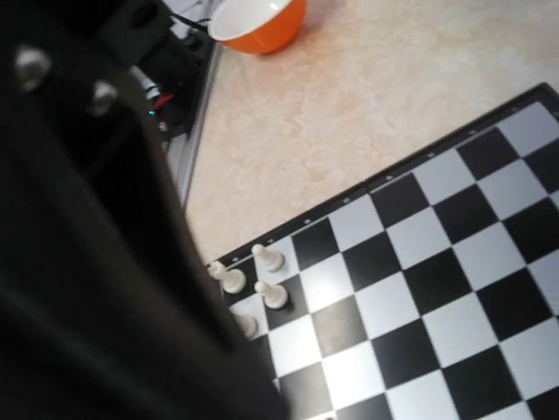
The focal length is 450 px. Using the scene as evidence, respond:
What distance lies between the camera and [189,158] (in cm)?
46.2

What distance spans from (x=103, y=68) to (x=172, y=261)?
36mm

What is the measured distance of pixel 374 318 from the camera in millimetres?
252

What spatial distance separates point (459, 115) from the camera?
31.0 centimetres

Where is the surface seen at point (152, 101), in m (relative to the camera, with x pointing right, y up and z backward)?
(-0.157, 0.138, -0.550)

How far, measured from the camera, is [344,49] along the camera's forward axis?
1.383 feet

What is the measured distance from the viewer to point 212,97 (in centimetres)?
50.5

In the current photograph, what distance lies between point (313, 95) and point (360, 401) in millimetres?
277

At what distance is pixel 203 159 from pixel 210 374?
411mm

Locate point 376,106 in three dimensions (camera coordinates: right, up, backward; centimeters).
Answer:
(8.4, 8.6, -35.9)

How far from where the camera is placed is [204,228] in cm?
39.7

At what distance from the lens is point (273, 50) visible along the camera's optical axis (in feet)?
1.530

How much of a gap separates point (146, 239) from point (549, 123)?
267 mm

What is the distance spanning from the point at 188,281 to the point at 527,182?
0.776 feet

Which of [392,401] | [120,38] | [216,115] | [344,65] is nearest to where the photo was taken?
[120,38]

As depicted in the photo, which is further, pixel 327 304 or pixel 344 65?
pixel 344 65

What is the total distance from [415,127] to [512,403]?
20.8 cm

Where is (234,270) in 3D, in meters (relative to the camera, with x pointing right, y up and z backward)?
(-0.029, -0.043, -0.317)

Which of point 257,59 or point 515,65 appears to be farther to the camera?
point 257,59

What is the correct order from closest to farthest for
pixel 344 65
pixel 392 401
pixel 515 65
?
pixel 392 401 < pixel 515 65 < pixel 344 65

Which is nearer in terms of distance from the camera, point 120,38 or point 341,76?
point 120,38

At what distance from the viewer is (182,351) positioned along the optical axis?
5.1cm

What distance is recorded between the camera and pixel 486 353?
0.209m
